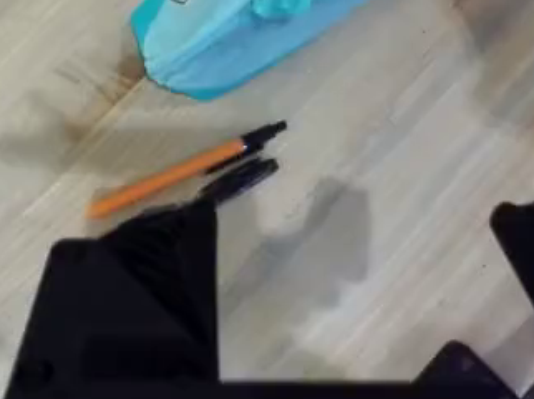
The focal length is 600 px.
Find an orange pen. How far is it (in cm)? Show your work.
Pixel: (244, 146)
Edge pixels: (86, 213), (286, 128)
Size in pixels = √((286 − 86)² + (213 − 128)²) = 217 px
True size ≈ 14.7 cm
Distance from the camera = focal length × true size / size in pixels = 600 × 14.7 / 217 = 40.6 cm
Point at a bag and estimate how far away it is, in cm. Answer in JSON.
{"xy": [229, 15], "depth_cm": 32.5}
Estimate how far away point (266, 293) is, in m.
0.418
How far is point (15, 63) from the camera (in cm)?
39.7
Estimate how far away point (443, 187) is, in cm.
43.8
